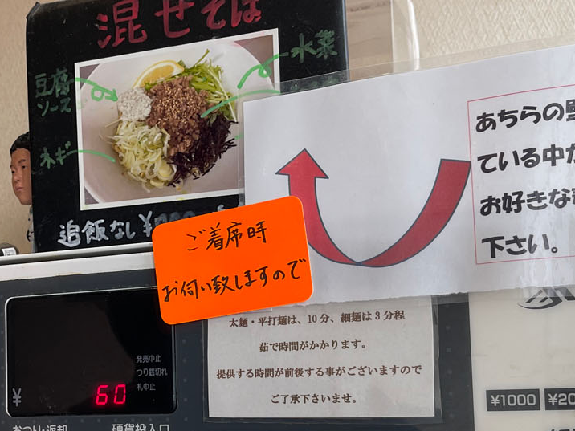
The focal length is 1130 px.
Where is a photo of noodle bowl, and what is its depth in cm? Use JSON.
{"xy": [169, 119], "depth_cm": 59.8}
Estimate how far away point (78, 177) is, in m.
0.620
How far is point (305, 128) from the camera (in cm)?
54.6
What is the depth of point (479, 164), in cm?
50.7
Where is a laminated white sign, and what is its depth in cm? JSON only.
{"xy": [513, 170], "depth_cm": 50.1}
